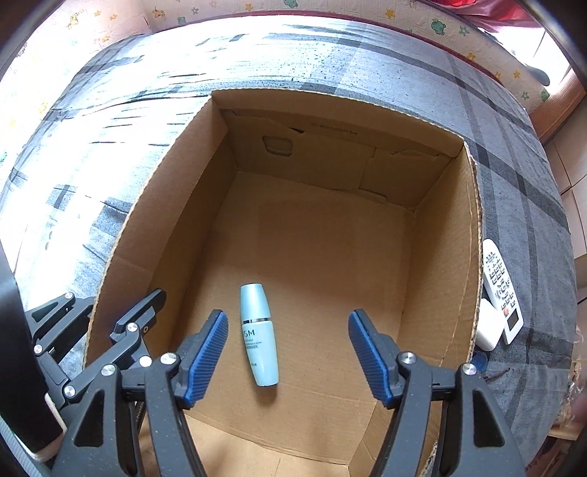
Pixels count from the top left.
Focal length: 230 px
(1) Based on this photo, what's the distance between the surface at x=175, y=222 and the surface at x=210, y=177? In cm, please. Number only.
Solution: 6.5
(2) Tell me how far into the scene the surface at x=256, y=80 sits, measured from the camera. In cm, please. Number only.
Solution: 31.6
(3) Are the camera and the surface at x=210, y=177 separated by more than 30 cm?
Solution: no
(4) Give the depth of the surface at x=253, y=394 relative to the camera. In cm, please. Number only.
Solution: 17.9
